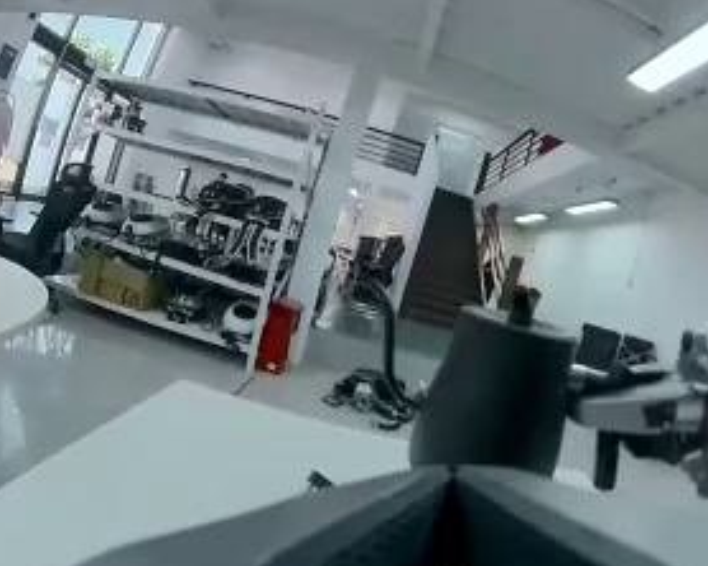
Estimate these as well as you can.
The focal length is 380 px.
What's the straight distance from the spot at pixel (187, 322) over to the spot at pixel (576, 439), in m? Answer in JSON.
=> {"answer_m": 3.25}
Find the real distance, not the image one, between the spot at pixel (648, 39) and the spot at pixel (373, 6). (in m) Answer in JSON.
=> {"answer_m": 1.99}
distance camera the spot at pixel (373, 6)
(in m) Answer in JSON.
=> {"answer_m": 2.59}
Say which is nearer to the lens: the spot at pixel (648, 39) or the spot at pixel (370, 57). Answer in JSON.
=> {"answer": "spot at pixel (648, 39)"}
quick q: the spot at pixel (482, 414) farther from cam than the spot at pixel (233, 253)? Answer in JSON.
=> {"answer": false}
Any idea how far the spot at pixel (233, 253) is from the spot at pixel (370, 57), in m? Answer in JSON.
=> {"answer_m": 1.97}
